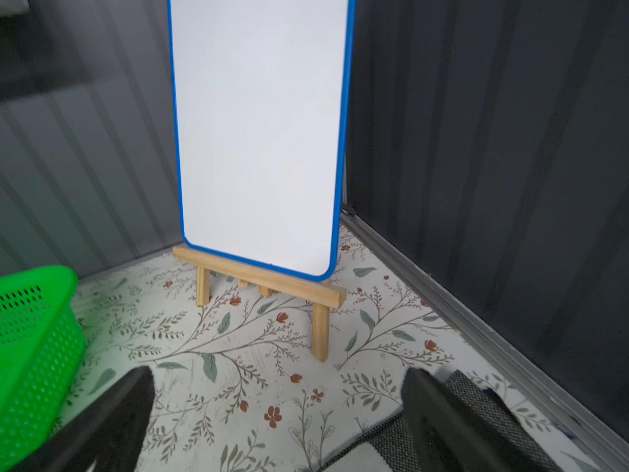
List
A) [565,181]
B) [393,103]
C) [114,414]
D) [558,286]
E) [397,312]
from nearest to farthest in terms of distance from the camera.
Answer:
[114,414] < [565,181] < [558,286] < [397,312] < [393,103]

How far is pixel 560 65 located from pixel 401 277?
0.26 m

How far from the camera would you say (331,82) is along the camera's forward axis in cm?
21.6

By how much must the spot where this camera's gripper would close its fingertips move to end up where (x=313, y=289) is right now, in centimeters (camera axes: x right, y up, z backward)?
(0.9, 0.2, -16.0)

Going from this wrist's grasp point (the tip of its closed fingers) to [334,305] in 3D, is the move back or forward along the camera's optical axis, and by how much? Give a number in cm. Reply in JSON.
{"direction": "forward", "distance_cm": 15.3}

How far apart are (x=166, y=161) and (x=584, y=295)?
1.687 ft

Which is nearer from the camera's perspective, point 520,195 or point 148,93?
point 520,195

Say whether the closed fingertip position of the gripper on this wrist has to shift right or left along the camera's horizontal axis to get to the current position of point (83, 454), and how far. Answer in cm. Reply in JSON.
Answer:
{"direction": "left", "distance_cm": 4.3}

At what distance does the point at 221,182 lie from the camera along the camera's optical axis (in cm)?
28.3

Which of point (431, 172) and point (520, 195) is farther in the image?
point (431, 172)

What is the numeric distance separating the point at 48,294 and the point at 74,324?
0.05 metres

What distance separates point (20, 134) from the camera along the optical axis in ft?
1.02

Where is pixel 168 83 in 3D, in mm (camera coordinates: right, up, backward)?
(-214, 208, -358)

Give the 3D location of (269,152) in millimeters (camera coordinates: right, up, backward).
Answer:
(-45, 76, -252)

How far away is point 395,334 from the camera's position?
327mm

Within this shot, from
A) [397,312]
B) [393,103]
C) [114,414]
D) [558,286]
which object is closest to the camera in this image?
[114,414]

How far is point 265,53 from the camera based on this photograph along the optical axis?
0.24 m

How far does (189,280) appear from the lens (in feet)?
1.34

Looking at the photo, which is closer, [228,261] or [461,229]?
[228,261]

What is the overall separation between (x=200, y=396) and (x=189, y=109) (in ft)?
0.98

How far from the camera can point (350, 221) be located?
0.52m

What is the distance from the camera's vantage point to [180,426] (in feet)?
0.82

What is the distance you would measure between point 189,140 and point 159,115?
13.2 cm

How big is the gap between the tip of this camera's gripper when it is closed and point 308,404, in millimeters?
203

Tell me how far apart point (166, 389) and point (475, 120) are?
1.398 ft

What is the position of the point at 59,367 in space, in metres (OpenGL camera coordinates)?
(-0.272, -0.132, -0.251)

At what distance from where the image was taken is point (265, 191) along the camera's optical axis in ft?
0.85
